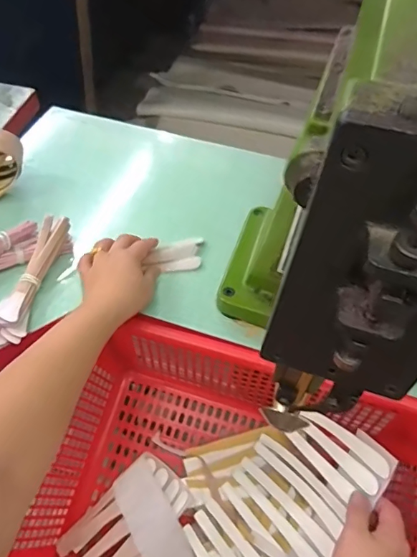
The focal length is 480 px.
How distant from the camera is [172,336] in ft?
1.791

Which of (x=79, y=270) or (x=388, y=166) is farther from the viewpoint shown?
(x=79, y=270)

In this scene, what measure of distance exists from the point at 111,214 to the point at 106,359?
33.1 centimetres

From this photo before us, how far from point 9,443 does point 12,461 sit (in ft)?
0.044

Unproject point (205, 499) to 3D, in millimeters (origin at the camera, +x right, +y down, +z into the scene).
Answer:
(-4, 258, 554)

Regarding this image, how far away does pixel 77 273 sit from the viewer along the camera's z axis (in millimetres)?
571

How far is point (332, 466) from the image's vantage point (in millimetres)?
537

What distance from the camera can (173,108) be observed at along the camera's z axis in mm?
1651

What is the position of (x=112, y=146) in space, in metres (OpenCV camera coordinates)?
(-0.173, -0.234, 0.846)

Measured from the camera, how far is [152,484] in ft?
1.784

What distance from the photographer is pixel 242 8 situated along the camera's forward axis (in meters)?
2.134

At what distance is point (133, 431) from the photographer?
2.007 feet

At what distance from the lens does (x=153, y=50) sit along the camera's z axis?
6.224ft

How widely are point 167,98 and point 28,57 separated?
0.509m

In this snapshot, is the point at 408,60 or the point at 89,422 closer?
the point at 408,60

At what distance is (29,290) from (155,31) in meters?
1.628

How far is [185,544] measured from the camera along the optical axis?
0.528m

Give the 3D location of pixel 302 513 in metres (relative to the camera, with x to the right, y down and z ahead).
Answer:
(0.104, 0.266, 0.545)

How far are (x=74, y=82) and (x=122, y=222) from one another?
2.345 ft

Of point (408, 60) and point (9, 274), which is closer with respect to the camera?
point (408, 60)

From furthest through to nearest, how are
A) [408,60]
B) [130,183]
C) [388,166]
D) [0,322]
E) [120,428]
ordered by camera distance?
[130,183]
[120,428]
[0,322]
[408,60]
[388,166]

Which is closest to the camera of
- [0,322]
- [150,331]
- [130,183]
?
[0,322]

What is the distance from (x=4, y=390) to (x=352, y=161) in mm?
318
